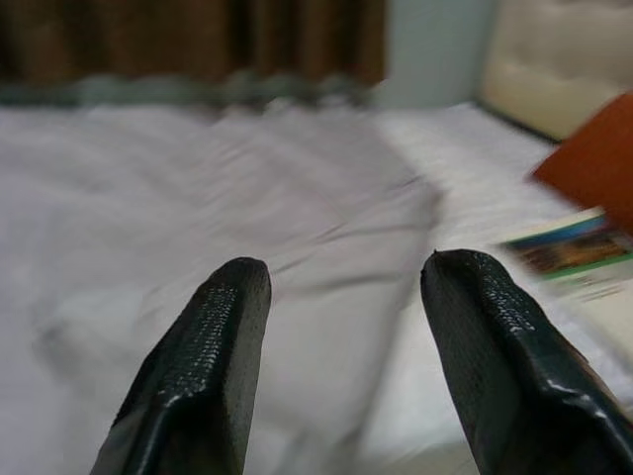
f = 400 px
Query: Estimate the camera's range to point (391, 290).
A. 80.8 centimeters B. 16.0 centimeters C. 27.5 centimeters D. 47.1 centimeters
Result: D.
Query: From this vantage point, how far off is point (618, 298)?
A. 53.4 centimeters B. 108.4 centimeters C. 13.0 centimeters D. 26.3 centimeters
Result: A.
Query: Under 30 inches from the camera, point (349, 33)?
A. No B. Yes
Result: A.
